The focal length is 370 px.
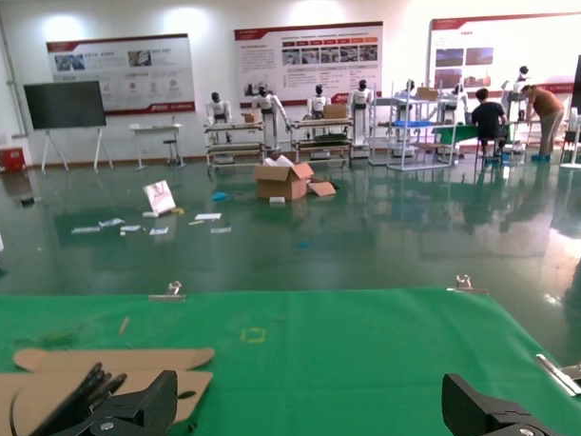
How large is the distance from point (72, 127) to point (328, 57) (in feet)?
16.930

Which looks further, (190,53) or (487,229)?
(190,53)

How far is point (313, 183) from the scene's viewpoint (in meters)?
4.639

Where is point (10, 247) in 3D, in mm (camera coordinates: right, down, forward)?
(-2503, 268, 3274)

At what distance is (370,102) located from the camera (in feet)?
21.179

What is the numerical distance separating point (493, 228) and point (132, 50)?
6818 millimetres

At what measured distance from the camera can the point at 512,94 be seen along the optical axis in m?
6.109

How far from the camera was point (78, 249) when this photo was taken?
3.162 m

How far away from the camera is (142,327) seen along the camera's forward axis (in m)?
0.653

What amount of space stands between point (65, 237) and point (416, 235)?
10.677 ft

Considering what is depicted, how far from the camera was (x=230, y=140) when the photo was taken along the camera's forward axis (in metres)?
6.751

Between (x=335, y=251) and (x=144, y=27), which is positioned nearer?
(x=335, y=251)

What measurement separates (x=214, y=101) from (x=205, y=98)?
0.339 meters

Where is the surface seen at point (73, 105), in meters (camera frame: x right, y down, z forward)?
(-4.260, -2.217, 7.243)

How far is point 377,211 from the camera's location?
395.0 cm

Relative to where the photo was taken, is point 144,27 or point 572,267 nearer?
point 572,267

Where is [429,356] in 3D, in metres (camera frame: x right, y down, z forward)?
(0.204, 0.203, 0.544)

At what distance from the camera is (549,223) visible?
135.07 inches

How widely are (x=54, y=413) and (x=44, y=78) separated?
8.700m

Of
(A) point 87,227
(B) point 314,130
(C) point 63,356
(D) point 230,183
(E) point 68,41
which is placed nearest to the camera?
(C) point 63,356

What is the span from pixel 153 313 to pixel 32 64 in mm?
8557

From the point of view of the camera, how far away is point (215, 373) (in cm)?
52.7

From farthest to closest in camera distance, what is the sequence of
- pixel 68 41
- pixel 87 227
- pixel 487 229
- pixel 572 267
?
pixel 68 41 > pixel 87 227 > pixel 487 229 > pixel 572 267
